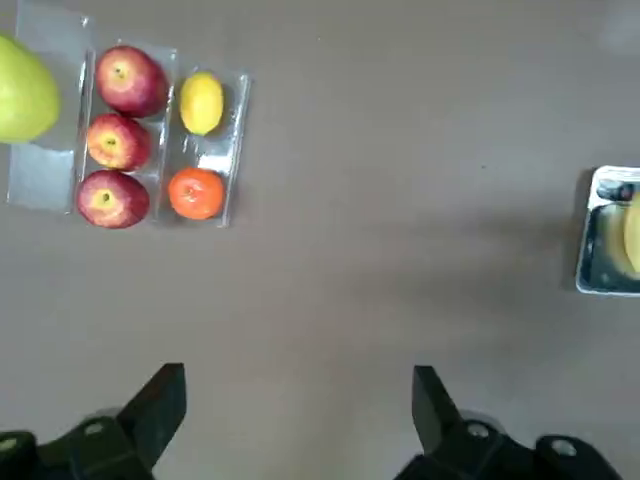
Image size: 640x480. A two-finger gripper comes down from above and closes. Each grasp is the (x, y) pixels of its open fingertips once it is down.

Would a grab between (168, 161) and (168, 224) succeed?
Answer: No

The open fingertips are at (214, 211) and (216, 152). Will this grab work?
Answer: No

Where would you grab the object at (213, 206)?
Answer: [[197, 161], [199, 224]]

